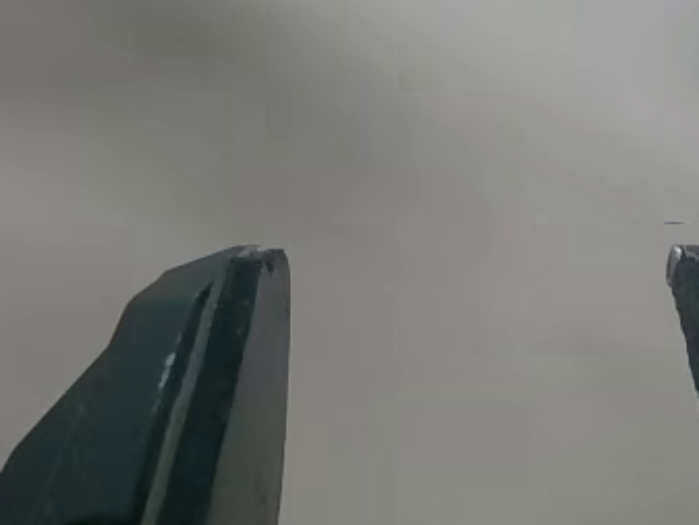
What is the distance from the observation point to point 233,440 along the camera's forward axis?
0.224 feet

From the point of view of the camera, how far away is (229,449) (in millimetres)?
67

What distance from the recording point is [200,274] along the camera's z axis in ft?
0.271

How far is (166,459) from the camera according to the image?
62 mm
